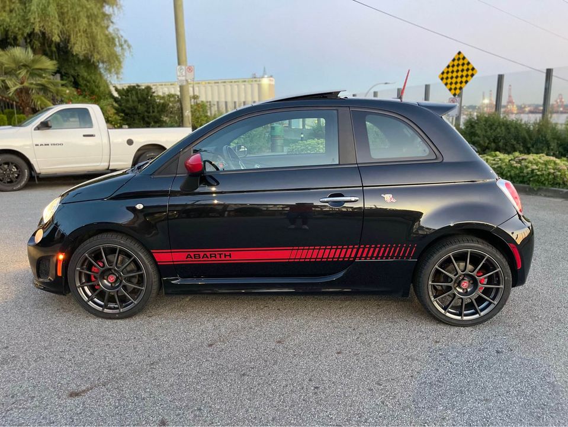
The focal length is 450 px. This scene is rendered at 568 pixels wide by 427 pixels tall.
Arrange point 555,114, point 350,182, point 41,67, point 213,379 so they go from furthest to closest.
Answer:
point 41,67
point 555,114
point 350,182
point 213,379

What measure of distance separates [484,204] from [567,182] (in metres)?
6.40

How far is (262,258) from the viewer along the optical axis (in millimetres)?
3402

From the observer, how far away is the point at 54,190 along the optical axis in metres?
9.66

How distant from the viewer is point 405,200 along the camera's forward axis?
10.7 ft

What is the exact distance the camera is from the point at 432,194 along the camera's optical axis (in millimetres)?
3271

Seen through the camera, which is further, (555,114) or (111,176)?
(555,114)

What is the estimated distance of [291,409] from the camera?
8.20 feet

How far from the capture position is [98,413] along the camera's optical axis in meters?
2.48

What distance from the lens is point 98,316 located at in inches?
141

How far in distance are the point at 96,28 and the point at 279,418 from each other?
19.5 m

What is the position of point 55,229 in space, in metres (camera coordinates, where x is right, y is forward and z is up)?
(-1.78, 3.48, -0.13)

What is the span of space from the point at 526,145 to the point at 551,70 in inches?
120

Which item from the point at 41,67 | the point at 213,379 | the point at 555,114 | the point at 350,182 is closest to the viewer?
the point at 213,379

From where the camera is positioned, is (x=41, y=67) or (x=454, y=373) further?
(x=41, y=67)

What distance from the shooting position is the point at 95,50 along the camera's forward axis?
1877 centimetres

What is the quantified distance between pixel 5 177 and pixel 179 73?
531cm

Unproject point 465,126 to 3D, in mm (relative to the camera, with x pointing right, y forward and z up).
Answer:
(5198, 12797, 2506)

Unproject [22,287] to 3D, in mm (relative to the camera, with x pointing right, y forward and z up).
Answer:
(-2479, 4234, -700)

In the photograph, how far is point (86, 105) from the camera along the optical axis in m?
9.52

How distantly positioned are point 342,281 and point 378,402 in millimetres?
1047

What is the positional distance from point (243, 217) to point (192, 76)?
1020cm

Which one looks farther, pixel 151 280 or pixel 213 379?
pixel 151 280
